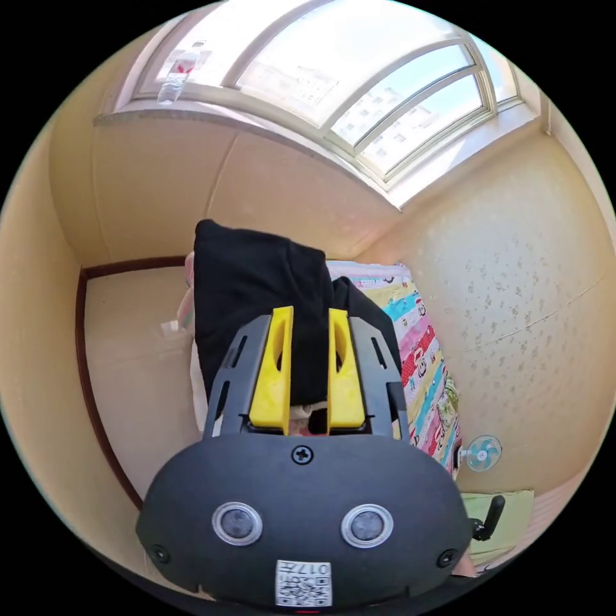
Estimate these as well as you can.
**Question:** what is distance of the surface at (391, 308) to the camera
**Answer:** 42.5 in

